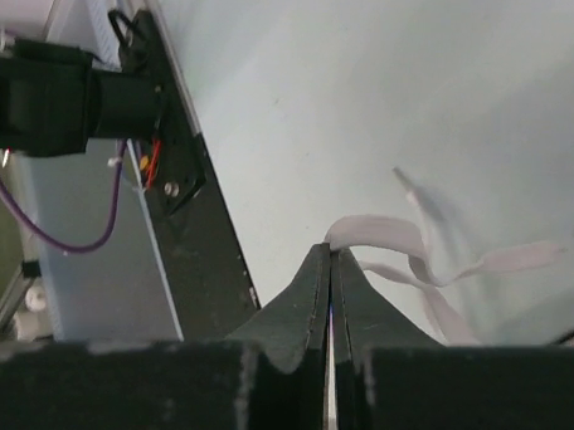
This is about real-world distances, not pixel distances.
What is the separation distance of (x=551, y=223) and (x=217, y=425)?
0.218 meters

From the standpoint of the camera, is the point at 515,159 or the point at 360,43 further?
the point at 360,43

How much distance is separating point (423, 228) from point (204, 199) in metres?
0.221

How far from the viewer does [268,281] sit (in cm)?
37.4

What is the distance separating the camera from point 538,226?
8.50 inches

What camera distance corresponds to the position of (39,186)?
31.58 inches

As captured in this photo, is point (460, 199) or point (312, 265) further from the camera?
point (460, 199)

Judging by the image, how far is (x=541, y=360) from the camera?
3.2 centimetres

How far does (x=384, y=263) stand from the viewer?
28.4 centimetres

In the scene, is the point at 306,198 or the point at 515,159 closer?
the point at 515,159

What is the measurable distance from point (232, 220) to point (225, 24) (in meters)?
0.158

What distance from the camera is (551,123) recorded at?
0.681 feet

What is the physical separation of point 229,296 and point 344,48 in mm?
217

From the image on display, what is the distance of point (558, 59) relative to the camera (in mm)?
203

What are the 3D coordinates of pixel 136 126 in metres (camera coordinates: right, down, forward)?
(-0.132, -0.079, 0.447)

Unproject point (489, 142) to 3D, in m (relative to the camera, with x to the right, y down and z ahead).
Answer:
(0.099, -0.035, 0.231)

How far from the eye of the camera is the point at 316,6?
316 millimetres

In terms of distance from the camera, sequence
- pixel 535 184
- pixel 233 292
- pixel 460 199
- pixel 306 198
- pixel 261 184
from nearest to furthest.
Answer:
pixel 535 184 → pixel 460 199 → pixel 306 198 → pixel 261 184 → pixel 233 292

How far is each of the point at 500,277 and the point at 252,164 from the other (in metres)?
0.209

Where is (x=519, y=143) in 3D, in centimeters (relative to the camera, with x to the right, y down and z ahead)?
(10.9, -3.3, 22.0)

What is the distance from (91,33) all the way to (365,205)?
0.476 meters

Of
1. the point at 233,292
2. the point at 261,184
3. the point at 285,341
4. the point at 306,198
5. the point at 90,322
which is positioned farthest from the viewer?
the point at 90,322

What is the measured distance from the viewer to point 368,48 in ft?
0.936
